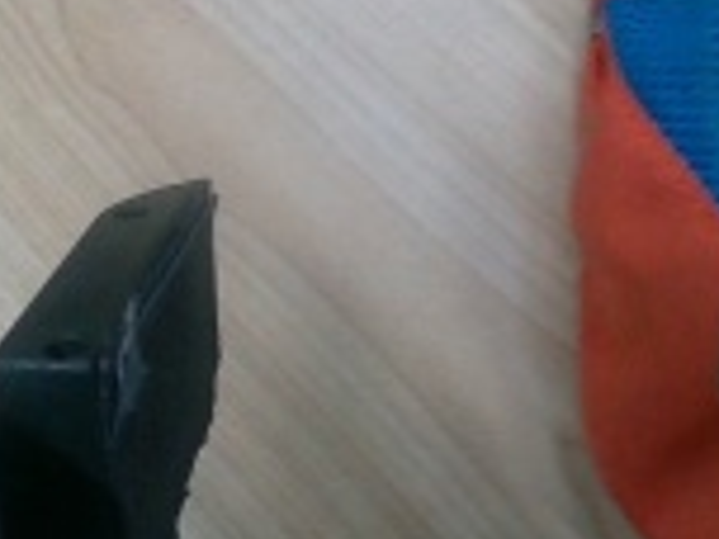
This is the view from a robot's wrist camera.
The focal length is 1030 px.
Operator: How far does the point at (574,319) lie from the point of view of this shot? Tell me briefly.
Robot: 163 mm from the camera.
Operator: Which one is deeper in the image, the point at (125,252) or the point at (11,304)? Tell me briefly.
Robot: The farther one is the point at (11,304).
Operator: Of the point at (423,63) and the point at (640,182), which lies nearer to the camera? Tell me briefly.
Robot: Pretty sure it's the point at (640,182).
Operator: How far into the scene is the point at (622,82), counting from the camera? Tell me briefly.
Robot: The depth is 139 mm.
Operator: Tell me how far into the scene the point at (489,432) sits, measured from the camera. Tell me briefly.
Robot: Its depth is about 156 mm.
